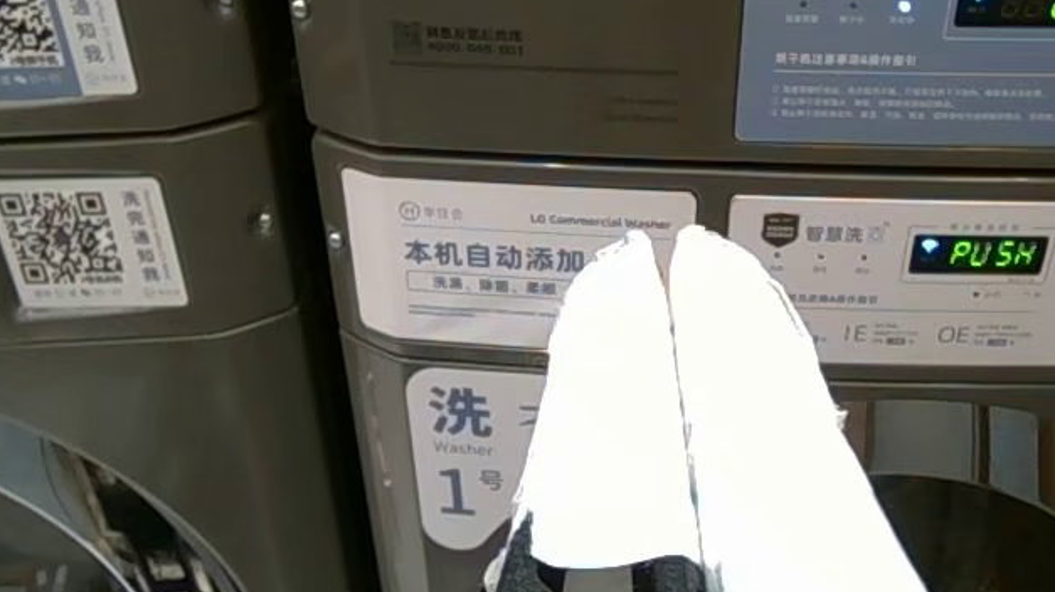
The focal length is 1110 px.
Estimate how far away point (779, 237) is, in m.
0.58
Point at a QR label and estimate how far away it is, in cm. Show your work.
Position in the image: (79, 226)
Endpoints: (4, 249), (172, 237)
Size in pixels = √((172 − 4)² + (249 − 237)²) = 168 px
Real size ≈ 9.5 cm
Distance from the camera = focal length × real size / size in pixels = 1110 × 9.5 / 168 = 62.8 cm
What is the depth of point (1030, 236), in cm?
57.4
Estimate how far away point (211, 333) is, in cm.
67.4
